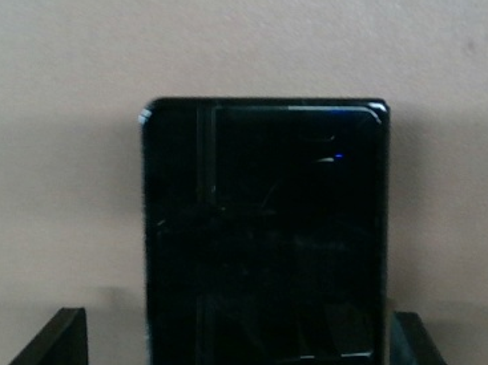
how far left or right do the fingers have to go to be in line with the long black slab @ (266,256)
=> 9 millimeters right
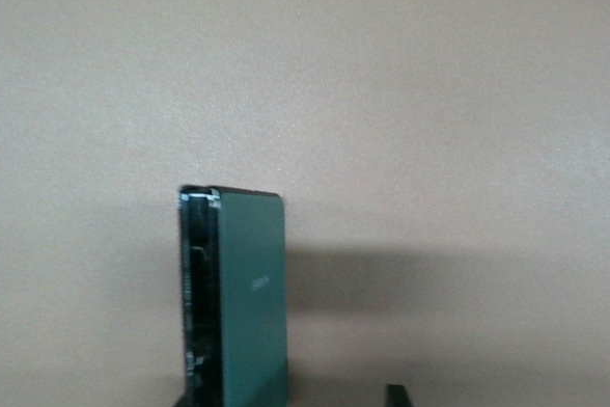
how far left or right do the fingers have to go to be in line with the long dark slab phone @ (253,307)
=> 13 millimeters left
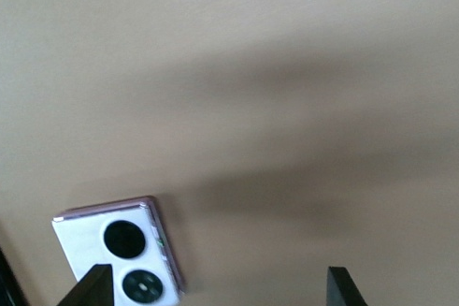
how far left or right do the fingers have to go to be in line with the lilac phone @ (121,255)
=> 76 millimeters left
